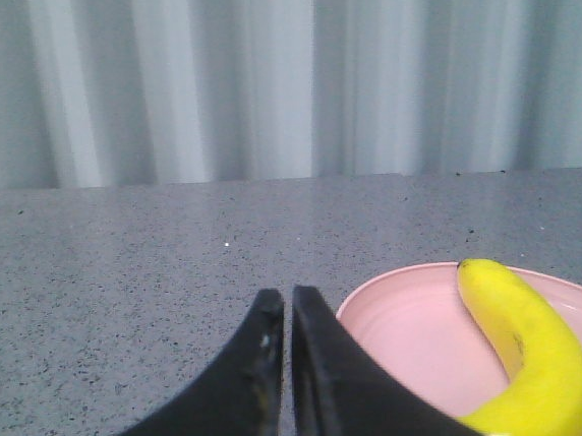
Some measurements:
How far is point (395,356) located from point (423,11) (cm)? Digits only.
46.8
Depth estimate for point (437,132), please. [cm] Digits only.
70.2
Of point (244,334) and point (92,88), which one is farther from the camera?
point (92,88)
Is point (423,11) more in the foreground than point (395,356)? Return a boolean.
False
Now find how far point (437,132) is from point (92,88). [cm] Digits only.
46.8
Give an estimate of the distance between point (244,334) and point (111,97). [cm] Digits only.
63.5
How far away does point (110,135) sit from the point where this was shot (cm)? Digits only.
67.9
